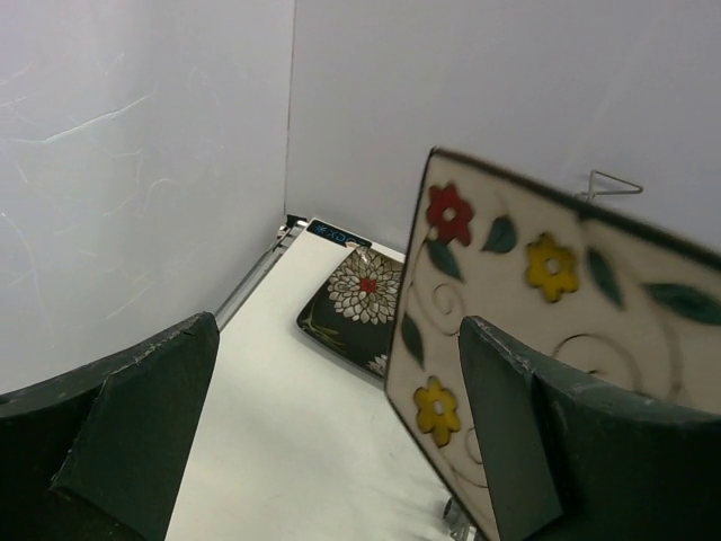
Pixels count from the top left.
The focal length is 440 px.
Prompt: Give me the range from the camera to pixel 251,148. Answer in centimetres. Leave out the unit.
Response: 56.6

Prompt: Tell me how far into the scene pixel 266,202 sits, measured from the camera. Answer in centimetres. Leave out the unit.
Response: 67.8

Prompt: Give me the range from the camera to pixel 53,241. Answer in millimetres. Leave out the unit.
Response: 325

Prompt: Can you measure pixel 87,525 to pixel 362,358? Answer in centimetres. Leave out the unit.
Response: 50.5

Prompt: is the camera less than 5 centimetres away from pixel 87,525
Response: no

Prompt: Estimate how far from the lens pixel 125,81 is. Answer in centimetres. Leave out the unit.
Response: 33.2

